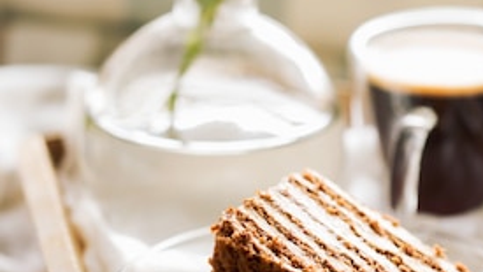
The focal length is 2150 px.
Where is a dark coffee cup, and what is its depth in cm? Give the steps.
Pixel: (439, 100)
Edge pixels: (434, 213), (445, 7)
Size in the image = √((445 - 434)² + (213 - 7)²) = 206 px
True size ≈ 9.7 cm
Depth = focal length · true size / size in the image = 2150 · 9.7 / 206 = 101.2 cm
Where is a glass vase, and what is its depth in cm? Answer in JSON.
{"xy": [206, 100], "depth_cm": 93.8}
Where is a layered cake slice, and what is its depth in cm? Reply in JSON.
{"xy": [324, 271], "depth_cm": 83.0}
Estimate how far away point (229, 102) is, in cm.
93.7
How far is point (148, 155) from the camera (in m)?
0.932
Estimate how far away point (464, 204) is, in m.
1.025
